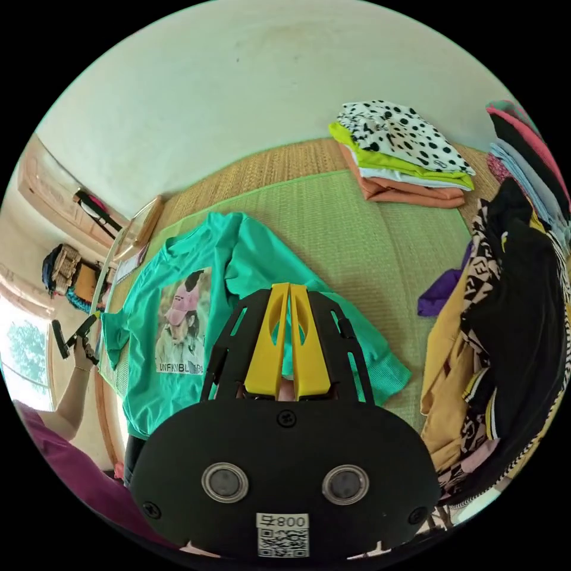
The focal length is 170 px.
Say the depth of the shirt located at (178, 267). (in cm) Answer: 43.9 centimetres
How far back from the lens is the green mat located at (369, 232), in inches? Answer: 11.5 inches
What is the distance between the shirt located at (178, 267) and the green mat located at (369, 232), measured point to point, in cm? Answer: 50.7 centimetres
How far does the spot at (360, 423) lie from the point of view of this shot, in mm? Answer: 41 millimetres
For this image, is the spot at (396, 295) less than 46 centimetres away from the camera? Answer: yes
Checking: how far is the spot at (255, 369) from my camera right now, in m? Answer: 0.066 metres
